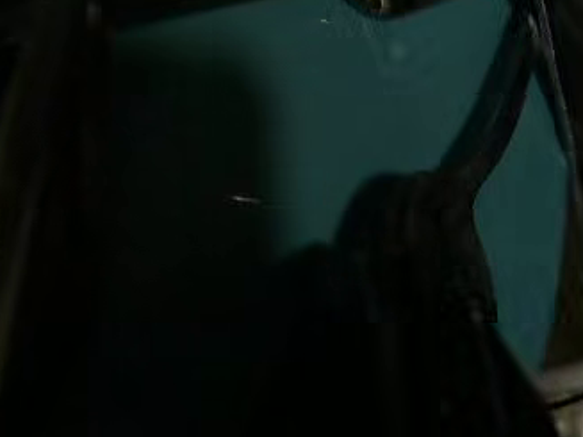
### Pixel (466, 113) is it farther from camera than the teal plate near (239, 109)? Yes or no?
Yes

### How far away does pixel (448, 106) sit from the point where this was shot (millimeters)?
137 mm

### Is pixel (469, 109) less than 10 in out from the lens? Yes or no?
Yes

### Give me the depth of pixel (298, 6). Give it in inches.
4.6 in

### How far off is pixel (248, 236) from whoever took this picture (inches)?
4.0 in

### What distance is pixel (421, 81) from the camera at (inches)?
5.3 in

